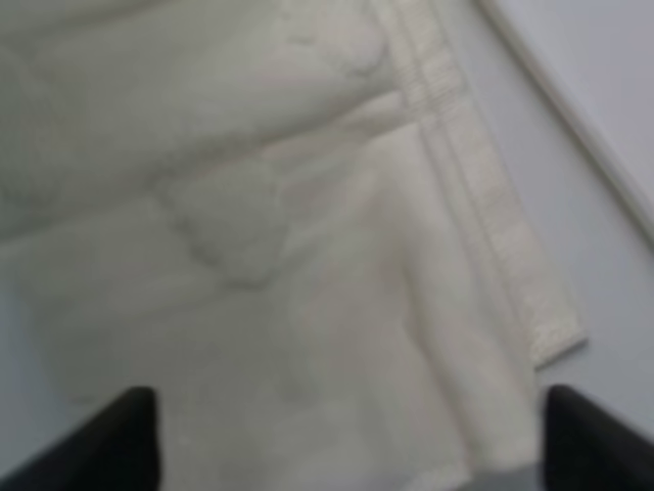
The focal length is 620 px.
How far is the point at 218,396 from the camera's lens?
17.8 centimetres

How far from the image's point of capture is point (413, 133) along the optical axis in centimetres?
18.7

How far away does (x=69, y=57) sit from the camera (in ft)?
0.575

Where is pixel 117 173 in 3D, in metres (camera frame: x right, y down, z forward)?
(-0.060, -0.021, 0.176)

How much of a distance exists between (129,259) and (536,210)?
0.122m

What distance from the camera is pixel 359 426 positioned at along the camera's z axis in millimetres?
184

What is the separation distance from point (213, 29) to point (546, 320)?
5.22 inches

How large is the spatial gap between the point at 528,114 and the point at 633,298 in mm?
67

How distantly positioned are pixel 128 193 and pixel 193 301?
3.5 centimetres

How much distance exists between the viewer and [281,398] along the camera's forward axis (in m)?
0.181

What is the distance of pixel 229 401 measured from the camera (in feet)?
0.586

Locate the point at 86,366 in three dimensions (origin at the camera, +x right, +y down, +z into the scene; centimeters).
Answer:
(-6.8, 3.3, 17.5)

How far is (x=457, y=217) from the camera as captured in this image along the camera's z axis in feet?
0.620

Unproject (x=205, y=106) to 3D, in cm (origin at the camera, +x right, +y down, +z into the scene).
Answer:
(-3.5, -4.0, 17.9)

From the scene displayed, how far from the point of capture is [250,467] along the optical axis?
0.587 feet

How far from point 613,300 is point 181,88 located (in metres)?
0.146

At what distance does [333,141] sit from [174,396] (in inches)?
3.44

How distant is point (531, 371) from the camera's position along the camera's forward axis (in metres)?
0.192
